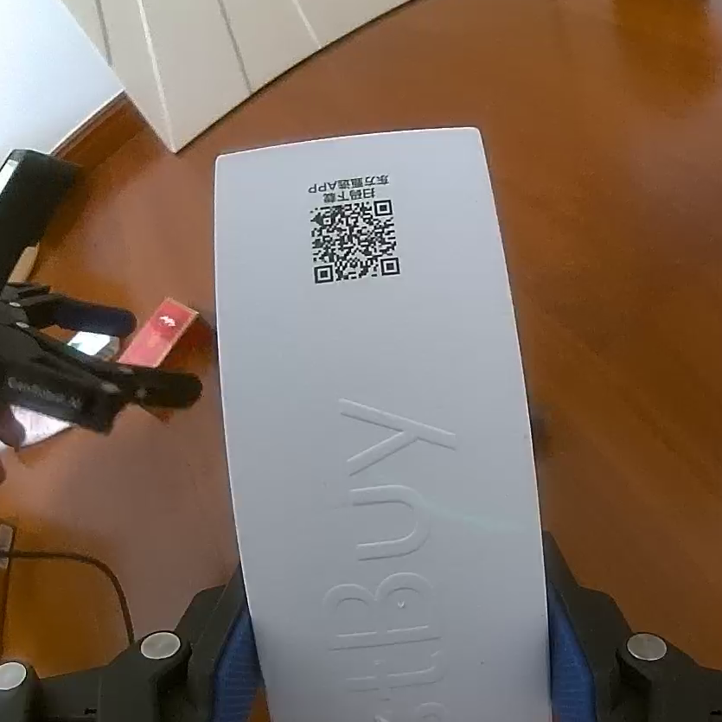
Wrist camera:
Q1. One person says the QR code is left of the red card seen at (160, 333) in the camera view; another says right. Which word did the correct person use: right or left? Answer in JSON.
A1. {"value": "right"}

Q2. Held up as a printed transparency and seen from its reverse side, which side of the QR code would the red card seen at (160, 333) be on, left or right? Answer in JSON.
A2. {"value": "right"}

